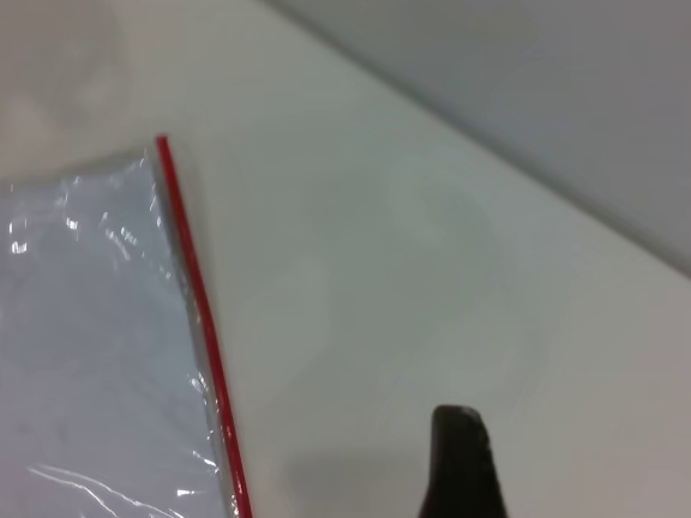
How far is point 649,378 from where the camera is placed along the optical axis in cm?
60.7

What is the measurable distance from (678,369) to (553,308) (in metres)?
0.113

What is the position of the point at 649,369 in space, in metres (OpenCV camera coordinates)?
(0.250, 0.091, 0.609)

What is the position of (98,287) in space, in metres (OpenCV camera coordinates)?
(-0.192, 0.022, 0.568)

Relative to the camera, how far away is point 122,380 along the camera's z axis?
552 millimetres

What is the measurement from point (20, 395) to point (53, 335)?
4.9 centimetres

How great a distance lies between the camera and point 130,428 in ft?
1.781

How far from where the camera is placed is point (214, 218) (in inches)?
23.46

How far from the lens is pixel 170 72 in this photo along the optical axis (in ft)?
2.067

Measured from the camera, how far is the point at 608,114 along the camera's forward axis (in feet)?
1.772

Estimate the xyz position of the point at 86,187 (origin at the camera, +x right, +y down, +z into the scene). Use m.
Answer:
(-0.209, -0.058, 0.589)

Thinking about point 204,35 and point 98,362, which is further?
point 204,35

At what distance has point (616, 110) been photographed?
53.3cm

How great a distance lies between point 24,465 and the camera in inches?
20.76

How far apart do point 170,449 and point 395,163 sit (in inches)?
11.66

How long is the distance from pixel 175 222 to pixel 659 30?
1.227 ft

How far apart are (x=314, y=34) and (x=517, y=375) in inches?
13.67

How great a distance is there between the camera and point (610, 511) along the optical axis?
0.573 m

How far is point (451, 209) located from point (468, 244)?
33 mm
